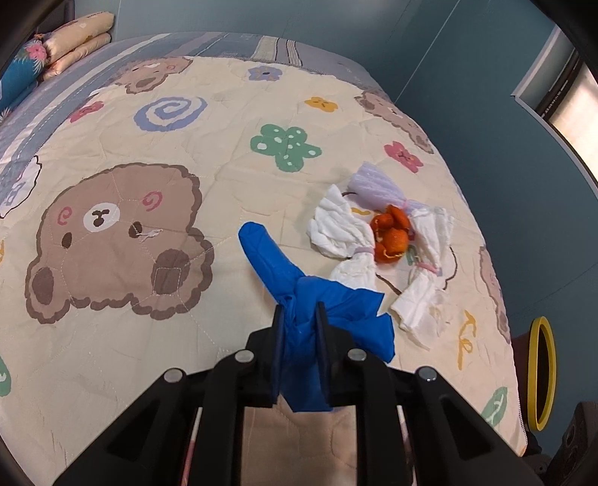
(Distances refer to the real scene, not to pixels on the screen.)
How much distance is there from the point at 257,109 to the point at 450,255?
1.202 feet

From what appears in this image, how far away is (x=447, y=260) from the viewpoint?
0.913 ft

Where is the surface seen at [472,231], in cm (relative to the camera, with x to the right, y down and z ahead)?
(31.8, -2.6, 34.0)

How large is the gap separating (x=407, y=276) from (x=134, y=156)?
0.361 m

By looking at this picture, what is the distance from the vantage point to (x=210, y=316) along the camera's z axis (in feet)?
0.555

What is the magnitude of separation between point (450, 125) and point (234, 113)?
1086mm

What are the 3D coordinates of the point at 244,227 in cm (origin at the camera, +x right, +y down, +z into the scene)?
(-3.7, -1.1, 15.5)

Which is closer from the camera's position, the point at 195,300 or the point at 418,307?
the point at 195,300

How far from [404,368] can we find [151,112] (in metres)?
0.473

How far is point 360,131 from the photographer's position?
36.9cm

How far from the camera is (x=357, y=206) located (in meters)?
0.273

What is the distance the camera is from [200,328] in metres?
0.162

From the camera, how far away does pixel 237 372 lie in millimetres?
62

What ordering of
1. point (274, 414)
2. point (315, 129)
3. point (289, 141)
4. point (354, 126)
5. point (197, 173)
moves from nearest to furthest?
point (274, 414)
point (197, 173)
point (289, 141)
point (315, 129)
point (354, 126)

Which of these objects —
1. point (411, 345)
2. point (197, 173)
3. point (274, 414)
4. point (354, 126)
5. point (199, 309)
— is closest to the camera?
point (274, 414)

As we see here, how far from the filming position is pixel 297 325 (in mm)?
112

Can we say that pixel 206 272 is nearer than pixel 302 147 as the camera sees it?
Yes

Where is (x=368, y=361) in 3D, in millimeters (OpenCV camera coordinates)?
(24, 40, 69)

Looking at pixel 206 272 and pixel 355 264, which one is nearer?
pixel 206 272

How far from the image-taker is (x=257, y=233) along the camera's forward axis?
0.151m

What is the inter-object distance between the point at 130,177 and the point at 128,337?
0.174 metres

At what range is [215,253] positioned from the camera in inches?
7.72

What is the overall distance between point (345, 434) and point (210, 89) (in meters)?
0.513
